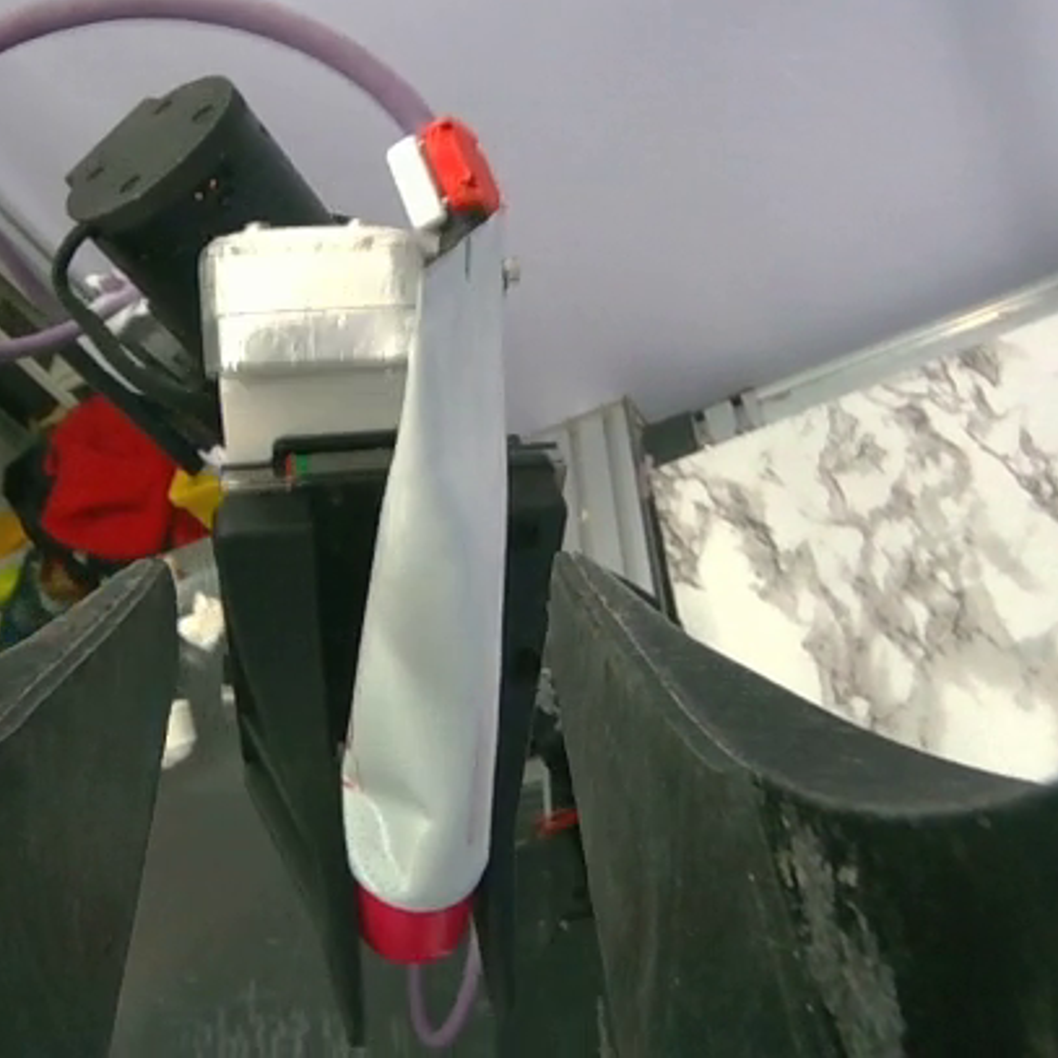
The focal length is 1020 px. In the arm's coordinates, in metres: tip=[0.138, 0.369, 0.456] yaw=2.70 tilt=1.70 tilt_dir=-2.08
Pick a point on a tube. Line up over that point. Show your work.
Tube: pixel (432, 591)
Going straight down, the gripper lands: below the image
Error right in the image ≈ -0.004 m
Error up in the image ≈ 0.020 m
Image right, in the arm's axes = (cos(yaw), sin(yaw)) = (cos(2.70), sin(2.70)) = (-0.904, 0.427)
Image up, in the arm's axes = (-sin(yaw), cos(yaw)) = (-0.427, -0.904)
Move = error right · image right + error up · image up = -0.004 · (-0.904, 0.427) + 0.020 · (-0.427, -0.904) = (-0.005, -0.020) m
Goal = tip + move = (0.138, 0.369) + (-0.005, -0.020) = (0.133, 0.349) m
Distance to move = √((-0.005)² + (-0.020)²) = 0.021 m
Lined up already (within 0.02 m)? 0.021 ≥ 0.02, so no
